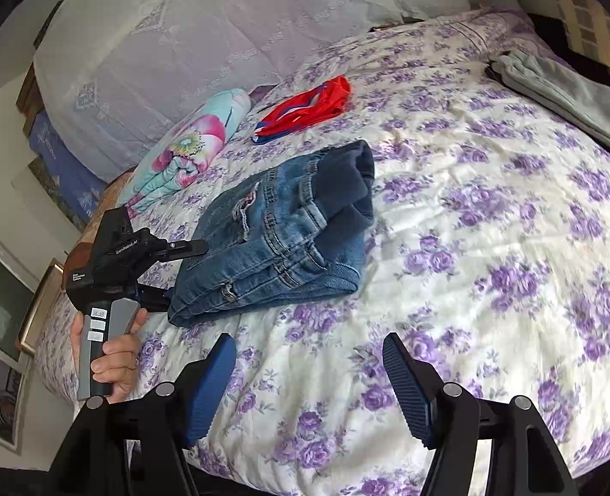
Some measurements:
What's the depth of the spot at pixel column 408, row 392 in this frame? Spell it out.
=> Eight centimetres.
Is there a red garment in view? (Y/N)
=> Y.
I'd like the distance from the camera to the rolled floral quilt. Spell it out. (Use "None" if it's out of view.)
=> Fifty-seven centimetres.
